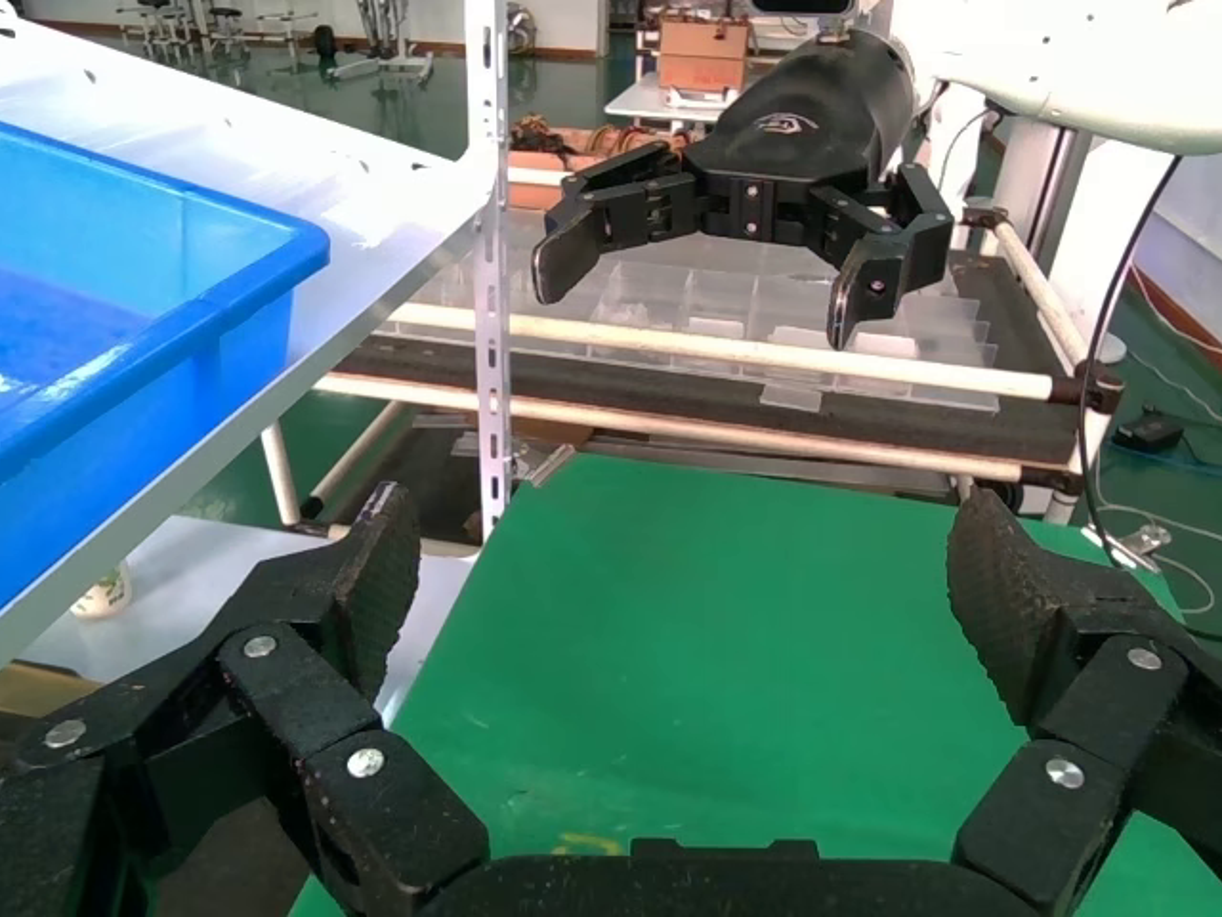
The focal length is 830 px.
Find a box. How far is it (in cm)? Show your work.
Location: (699, 46)
Opposite edges: (659, 52), (745, 58)
Size in the image = sqrt((745 - 659)^2 + (58 - 52)^2) = 86 px
Real size: about 30.6 cm
Depth = focal length * real size / size in the image = 830 * 30.6 / 86 = 295.3 cm
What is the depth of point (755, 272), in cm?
131.3
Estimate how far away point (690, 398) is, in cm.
105.0
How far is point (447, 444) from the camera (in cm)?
161.4
